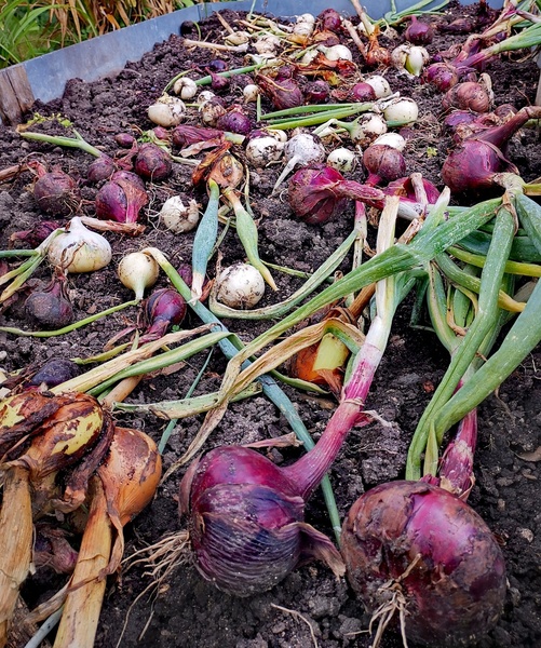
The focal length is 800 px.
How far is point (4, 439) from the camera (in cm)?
51.8
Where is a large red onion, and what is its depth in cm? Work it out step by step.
Pixel: (255, 515)
Edge pixels: (199, 569), (348, 429)
Apparent size = sqrt((348 - 199)**2 + (569 - 429)**2) = 204 px
Actual size ~ 12.7 cm
Distance = focal length * actual size / apparent size = 800 * 12.7 / 204 = 49.8 cm
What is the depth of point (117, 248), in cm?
79.9
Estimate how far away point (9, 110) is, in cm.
103.2
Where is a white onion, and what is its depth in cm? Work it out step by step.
Pixel: (79, 248)
Edge pixels: (49, 246), (111, 253)
Apparent size = sqrt((111 - 49)**2 + (253 - 246)**2) = 62 px
Actual size ~ 5.9 cm
Distance = focal length * actual size / apparent size = 800 * 5.9 / 62 = 76.1 cm
